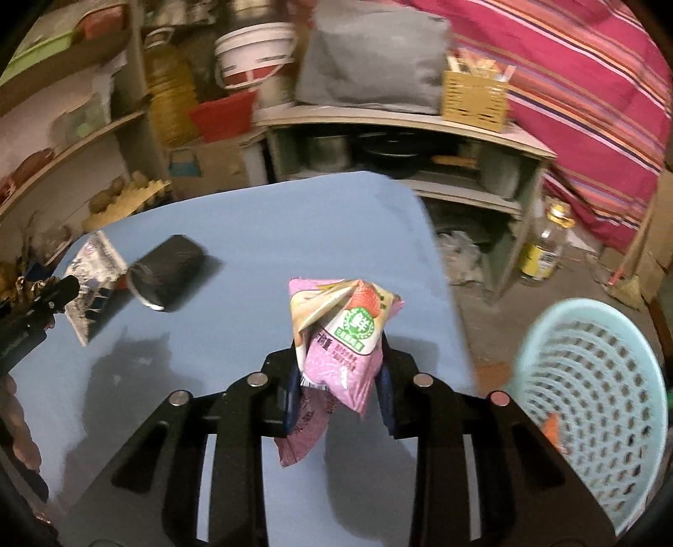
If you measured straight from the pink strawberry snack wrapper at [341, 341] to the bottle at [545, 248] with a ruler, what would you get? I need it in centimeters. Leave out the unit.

101.2

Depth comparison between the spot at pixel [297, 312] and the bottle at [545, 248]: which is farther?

bottle at [545, 248]

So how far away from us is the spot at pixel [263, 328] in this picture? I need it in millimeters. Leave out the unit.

212

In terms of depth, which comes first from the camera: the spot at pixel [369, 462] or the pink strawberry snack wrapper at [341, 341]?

pink strawberry snack wrapper at [341, 341]

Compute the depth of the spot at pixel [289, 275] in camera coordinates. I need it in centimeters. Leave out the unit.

25.7

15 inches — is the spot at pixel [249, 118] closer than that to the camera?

no

